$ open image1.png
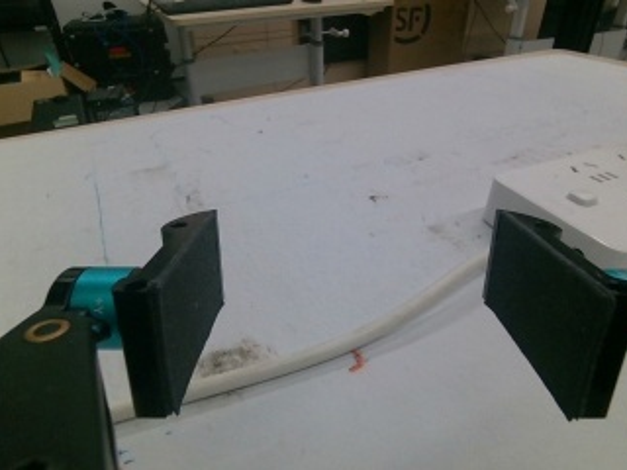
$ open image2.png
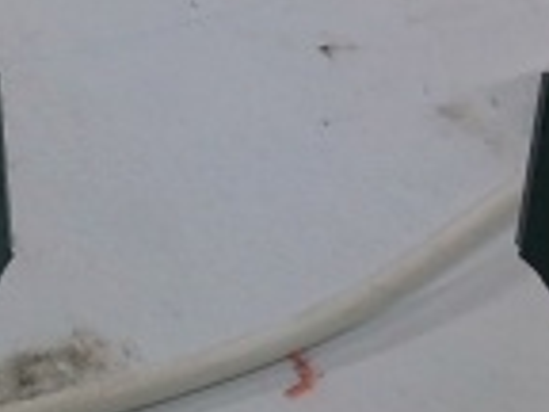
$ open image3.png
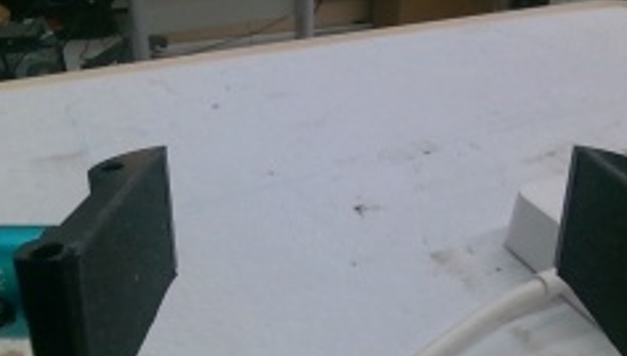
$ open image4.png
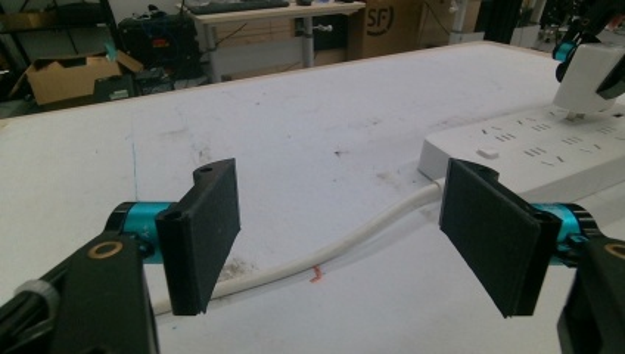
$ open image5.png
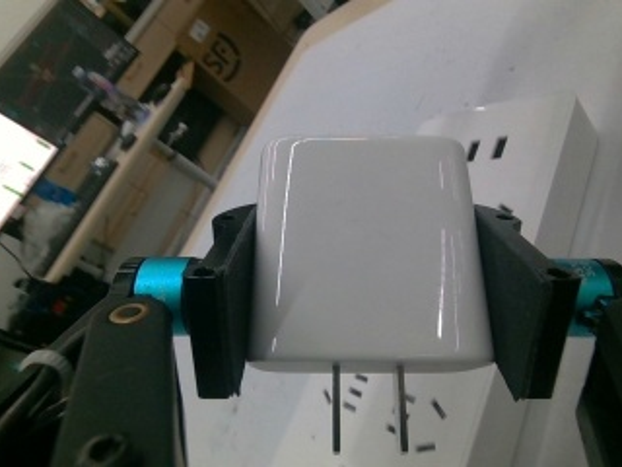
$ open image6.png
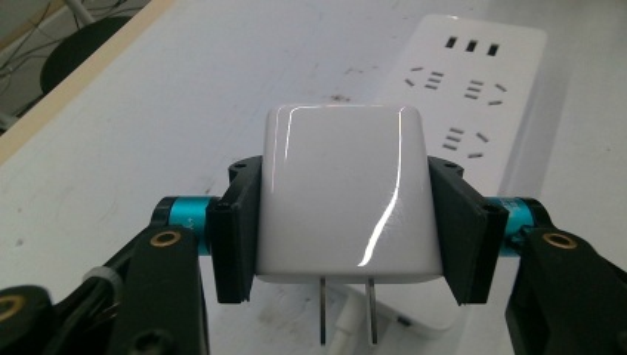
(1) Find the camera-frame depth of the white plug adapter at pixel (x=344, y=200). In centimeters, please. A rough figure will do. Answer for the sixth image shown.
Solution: Somewhere near 9 cm.
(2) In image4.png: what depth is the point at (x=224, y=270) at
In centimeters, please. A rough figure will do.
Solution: 19 cm, roughly.
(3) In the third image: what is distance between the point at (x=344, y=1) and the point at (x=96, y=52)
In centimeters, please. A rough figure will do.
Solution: It's about 116 cm.
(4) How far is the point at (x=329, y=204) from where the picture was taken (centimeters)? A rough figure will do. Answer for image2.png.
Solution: Roughly 23 cm from the viewpoint.
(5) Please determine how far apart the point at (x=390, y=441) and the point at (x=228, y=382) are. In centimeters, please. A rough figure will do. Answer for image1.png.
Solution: That's roughly 7 cm.
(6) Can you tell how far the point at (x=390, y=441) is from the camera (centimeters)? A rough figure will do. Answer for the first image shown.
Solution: About 15 cm.
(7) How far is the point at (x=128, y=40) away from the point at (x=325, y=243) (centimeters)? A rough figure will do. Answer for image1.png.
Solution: They're about 263 cm apart.
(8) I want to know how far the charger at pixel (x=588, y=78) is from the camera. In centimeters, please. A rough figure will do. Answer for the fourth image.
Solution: I'd say 25 cm.
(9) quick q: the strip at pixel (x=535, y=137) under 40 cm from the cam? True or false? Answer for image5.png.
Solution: True
